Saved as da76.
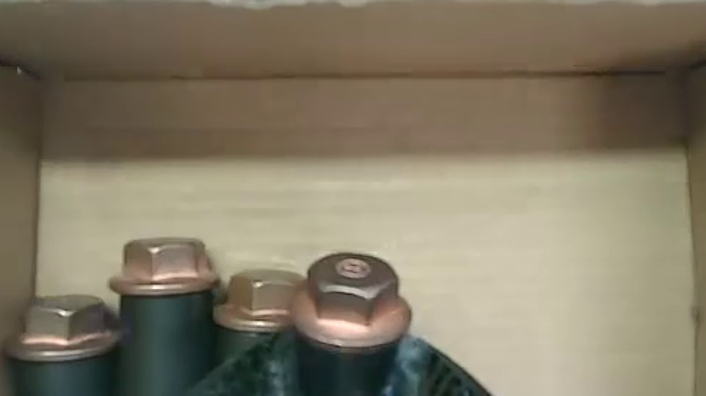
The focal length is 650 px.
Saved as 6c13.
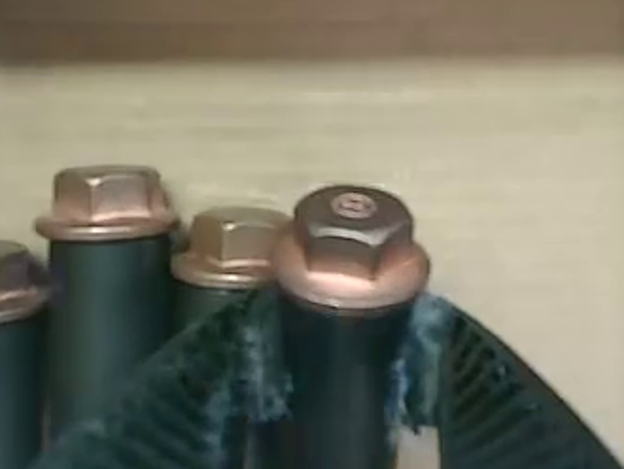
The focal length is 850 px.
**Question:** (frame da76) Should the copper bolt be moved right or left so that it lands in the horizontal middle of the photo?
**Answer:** right

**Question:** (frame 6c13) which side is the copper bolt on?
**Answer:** left

